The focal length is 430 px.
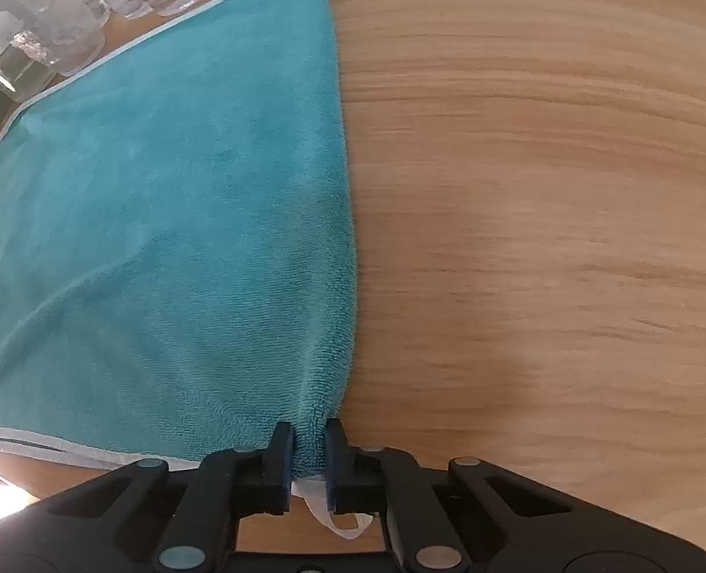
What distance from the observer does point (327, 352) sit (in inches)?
6.12

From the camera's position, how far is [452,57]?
0.21 m

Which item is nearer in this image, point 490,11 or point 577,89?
point 577,89

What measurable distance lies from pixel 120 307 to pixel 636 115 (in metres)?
0.27

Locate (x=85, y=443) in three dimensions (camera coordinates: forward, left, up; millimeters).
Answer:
(158, 120, -68)

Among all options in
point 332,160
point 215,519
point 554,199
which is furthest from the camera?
point 332,160

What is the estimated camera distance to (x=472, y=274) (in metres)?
0.17

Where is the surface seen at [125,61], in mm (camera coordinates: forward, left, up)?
(294, 186, 199)

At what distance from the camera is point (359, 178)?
193mm

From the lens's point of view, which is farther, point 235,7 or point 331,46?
point 235,7

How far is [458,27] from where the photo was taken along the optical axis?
0.22 metres

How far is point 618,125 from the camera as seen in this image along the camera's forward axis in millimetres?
171

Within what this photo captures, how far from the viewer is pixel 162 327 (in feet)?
0.59

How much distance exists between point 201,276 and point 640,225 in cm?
19.8

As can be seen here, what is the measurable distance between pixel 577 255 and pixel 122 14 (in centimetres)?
48.9

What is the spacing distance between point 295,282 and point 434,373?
6.8 centimetres

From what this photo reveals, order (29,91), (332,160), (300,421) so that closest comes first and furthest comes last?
(300,421) → (332,160) → (29,91)

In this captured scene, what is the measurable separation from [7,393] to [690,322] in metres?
0.36

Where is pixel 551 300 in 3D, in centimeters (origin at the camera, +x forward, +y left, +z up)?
(15.3, -7.6, -0.4)

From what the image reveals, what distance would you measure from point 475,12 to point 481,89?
74mm

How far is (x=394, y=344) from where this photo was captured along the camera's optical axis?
163mm

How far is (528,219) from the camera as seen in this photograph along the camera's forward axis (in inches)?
6.56

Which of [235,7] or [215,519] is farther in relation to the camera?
[235,7]
